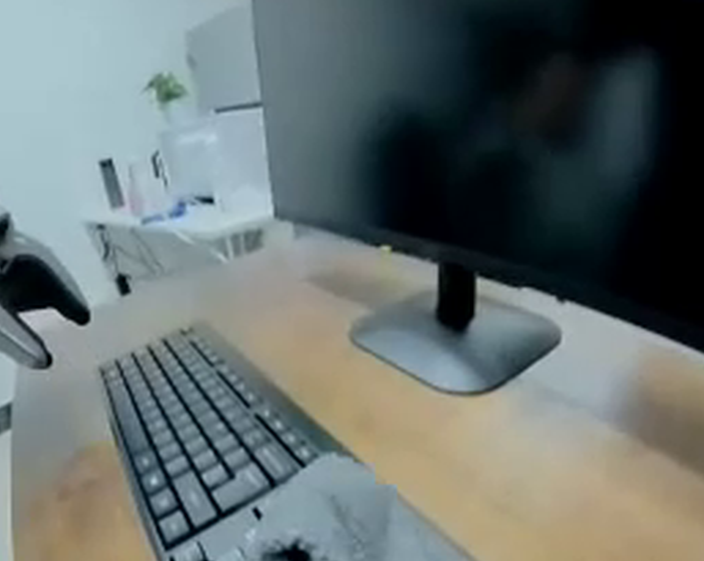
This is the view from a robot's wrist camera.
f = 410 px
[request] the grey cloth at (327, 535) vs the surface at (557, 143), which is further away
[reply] The surface at (557, 143) is more distant.
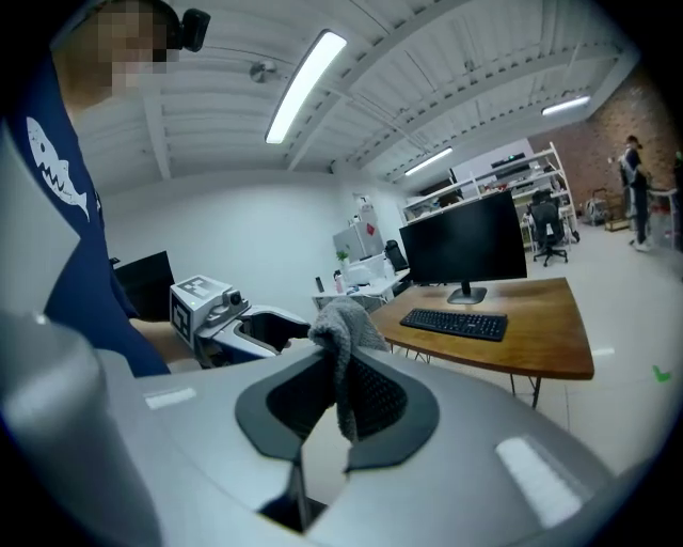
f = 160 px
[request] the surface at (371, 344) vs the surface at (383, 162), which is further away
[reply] The surface at (383, 162) is more distant.
